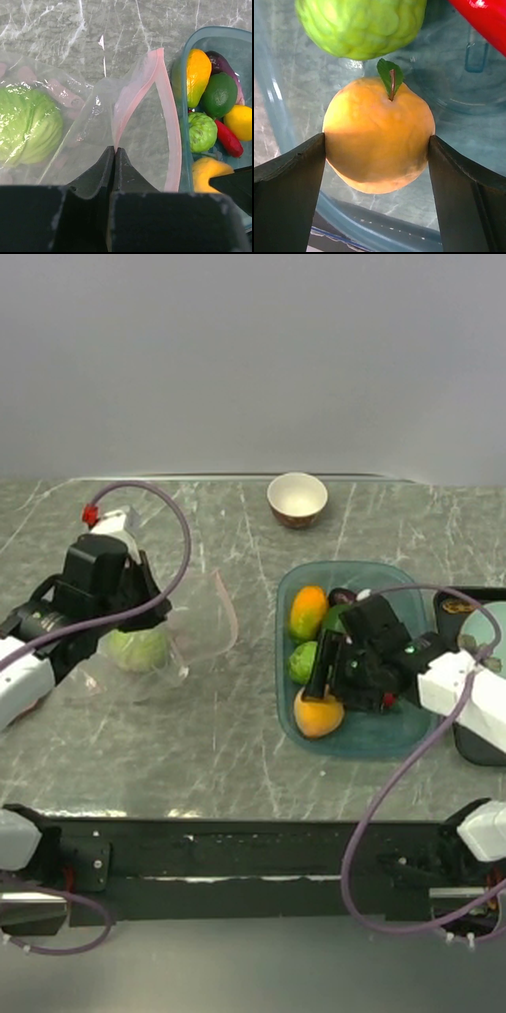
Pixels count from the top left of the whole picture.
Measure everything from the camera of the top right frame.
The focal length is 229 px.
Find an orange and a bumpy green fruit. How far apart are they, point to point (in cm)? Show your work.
Orange: at (378, 133), depth ≈ 12.5 cm
Bumpy green fruit: at (359, 11), depth ≈ 10.8 cm
Gap in the image plane ≈ 6.0 cm
Depth gap = 12.5 - 10.8 = 1.7 cm
Distance = √(gap in the image plane² + depth gap²) = √(6.0² + 1.7²) = 6.2 cm
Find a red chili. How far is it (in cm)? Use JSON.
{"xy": [501, 25], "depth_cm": 11.3}
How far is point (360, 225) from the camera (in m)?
0.321
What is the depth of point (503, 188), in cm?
6.1
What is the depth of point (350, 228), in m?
0.333
